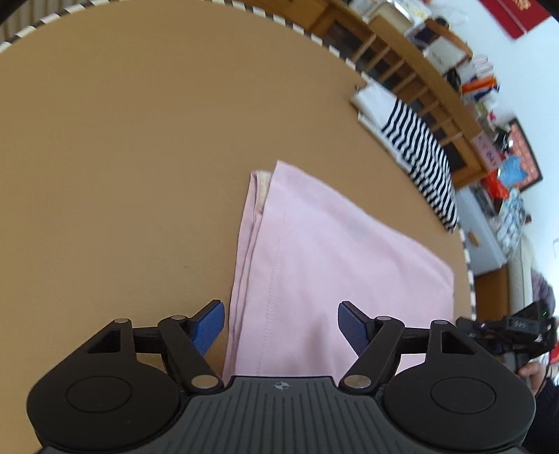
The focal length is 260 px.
1. Give the depth of the round tan table near column 122, row 139 relative to the camera.
The round tan table near column 122, row 139 sits about 170 mm away.
2. How much extra distance from the camera does the point at column 495, row 313 have compared with the point at column 373, row 167?
About 578 mm.
3. Distance of the point at column 137, row 277 relative to the round tan table near column 122, row 139?
~115 mm
4. Find out if the point at column 121, row 193 is farther than 100 mm from the camera
Reply YES or NO.
YES
